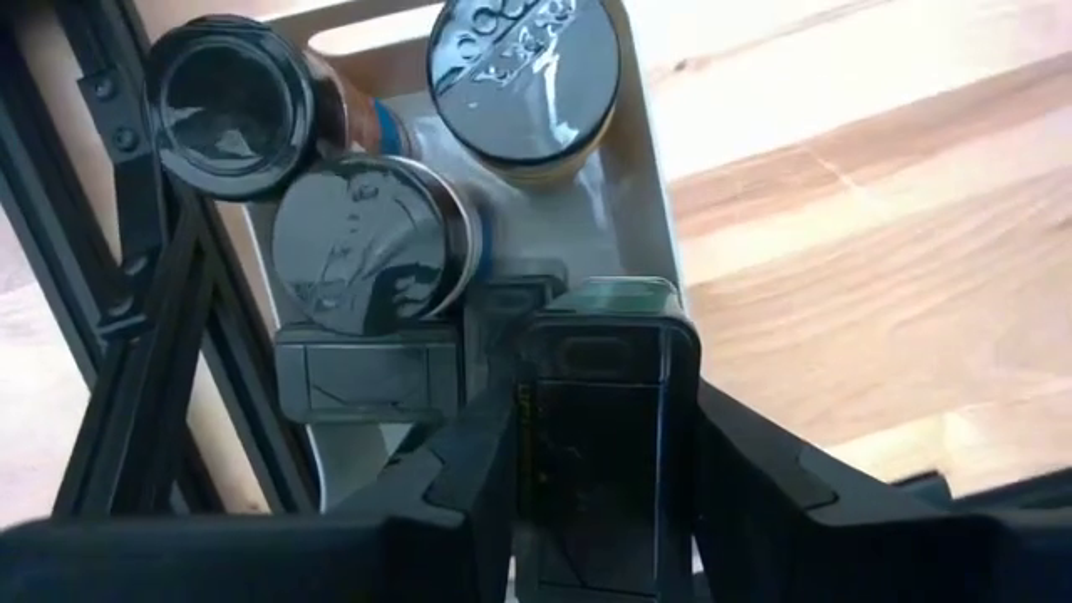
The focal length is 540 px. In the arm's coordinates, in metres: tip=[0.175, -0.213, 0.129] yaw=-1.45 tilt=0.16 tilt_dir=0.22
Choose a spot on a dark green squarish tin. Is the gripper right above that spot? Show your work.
Dark green squarish tin: at (595, 421)
Going straight down, the gripper lands at: (590, 401)
Error right in the picture ≈ -0.001 m
Error up in the picture ≈ 0.004 m
Picture right, in the arm's axes = (cos(yaw), sin(yaw)) = (cos(-1.45), sin(-1.45)) = (0.121, -0.993)
Picture up, in the arm's axes = (-sin(yaw), cos(yaw)) = (0.993, 0.121)
Move = error right * picture right + error up * picture up = -0.001 * (0.121, -0.993) + 0.004 * (0.993, 0.121) = (0.004, 0.001) m
New position = tip + move = (0.175, -0.213) + (0.004, 0.001) = (0.179, -0.212) m
Length of the move = sqrt(0.004^2 + 0.001^2) = 0.004 m
Lined up (within 0.02 m)? 0.004 < 0.02, so yes
